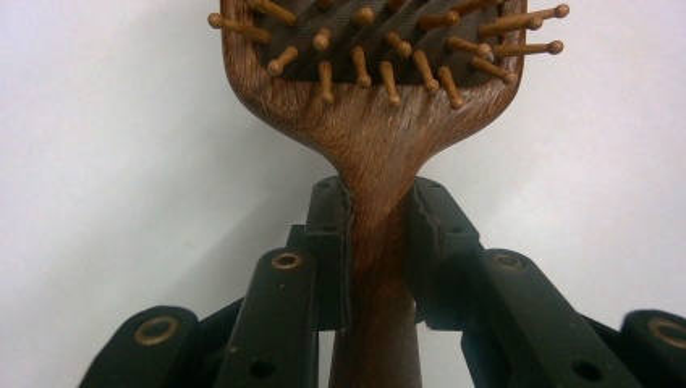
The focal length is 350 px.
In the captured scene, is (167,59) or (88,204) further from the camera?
(167,59)

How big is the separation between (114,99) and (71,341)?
0.12 metres

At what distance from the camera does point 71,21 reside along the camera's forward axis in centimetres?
19.1

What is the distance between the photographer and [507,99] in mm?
88

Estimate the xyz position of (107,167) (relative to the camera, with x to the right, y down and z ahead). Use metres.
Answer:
(-0.116, -0.013, 0.172)

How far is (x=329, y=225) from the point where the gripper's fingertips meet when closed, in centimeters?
4.1

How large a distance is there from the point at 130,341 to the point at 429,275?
0.179 feet

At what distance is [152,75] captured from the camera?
185mm

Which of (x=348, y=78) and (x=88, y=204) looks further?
(x=88, y=204)

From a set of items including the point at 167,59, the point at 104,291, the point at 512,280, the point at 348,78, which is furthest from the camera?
the point at 167,59

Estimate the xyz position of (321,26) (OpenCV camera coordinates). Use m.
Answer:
(-0.005, -0.040, 0.082)

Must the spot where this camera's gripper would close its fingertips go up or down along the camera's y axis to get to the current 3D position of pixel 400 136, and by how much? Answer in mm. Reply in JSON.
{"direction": "up", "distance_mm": 22}

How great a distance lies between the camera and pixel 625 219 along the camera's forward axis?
17.4 centimetres

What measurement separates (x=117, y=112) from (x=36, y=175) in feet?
0.16

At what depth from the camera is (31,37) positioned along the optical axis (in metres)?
0.19

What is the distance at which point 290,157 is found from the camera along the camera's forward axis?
176 millimetres

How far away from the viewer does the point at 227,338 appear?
66 millimetres

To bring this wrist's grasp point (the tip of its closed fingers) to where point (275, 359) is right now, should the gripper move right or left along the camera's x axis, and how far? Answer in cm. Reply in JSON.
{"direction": "left", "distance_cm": 1.9}

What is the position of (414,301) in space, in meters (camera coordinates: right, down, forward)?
(0.016, 0.025, 0.080)

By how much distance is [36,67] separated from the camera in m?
0.18

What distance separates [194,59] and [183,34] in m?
0.02

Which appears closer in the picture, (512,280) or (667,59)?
(512,280)

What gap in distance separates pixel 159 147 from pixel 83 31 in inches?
3.29

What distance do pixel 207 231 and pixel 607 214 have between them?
0.645 ft

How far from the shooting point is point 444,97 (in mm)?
86

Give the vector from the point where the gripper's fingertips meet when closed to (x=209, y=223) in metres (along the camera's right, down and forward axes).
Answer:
(-0.073, 0.007, 0.053)

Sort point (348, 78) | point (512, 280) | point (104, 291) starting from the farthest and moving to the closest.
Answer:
point (104, 291), point (348, 78), point (512, 280)
